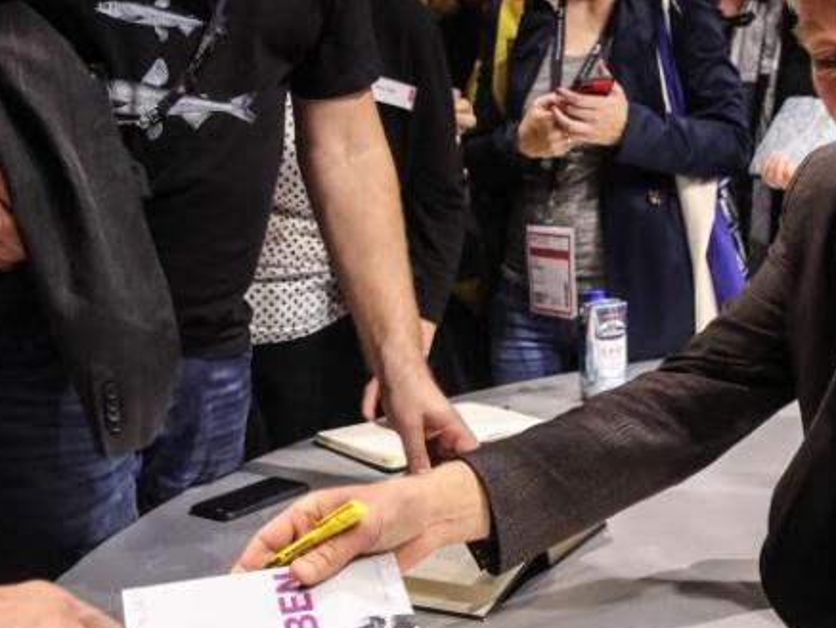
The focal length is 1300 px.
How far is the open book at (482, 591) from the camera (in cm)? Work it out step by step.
Opposite edges: (404, 575), (583, 547)
Real size across the view ≈ 19.4 cm
Apparent size = sqrt((583 - 404)^2 + (575 - 547)^2) = 181 px
Distance = focal length * real size / apparent size = 1300 * 19.4 / 181 = 139.3 cm
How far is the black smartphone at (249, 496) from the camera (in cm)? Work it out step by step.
Opposite edges: (197, 517), (299, 480)
Real size across the view ≈ 13.9 cm
Apparent size = sqrt((299 - 197)^2 + (517 - 480)^2) = 109 px
Distance = focal length * real size / apparent size = 1300 * 13.9 / 109 = 165.8 cm
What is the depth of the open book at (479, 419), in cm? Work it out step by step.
Opposite edges: (340, 454), (531, 416)
Real size across the view ≈ 28.8 cm
Apparent size = sqrt((531 - 340)^2 + (454 - 416)^2) = 195 px
Distance = focal length * real size / apparent size = 1300 * 28.8 / 195 = 192.0 cm
